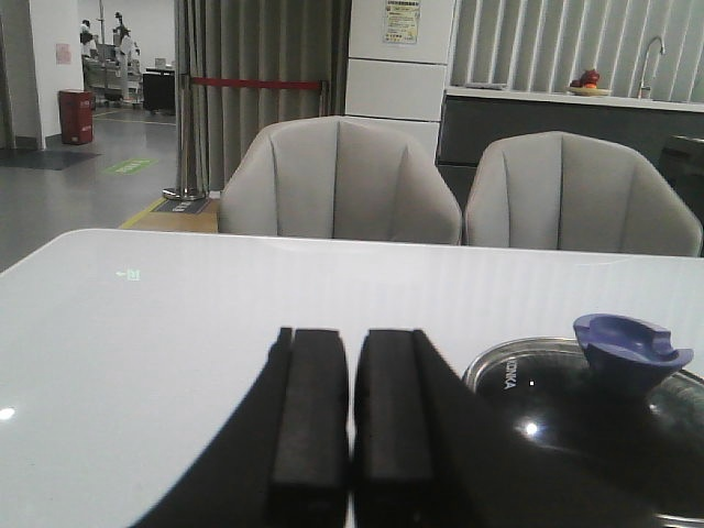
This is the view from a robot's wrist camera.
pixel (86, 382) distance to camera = 0.460 metres
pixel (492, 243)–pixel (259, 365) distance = 0.731 metres
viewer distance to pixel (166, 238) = 0.813 metres
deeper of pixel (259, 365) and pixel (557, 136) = Pixel (557, 136)
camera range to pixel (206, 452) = 0.073 metres
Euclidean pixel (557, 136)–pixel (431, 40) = 2.068 metres
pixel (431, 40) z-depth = 3.090 metres
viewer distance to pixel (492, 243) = 1.120 metres
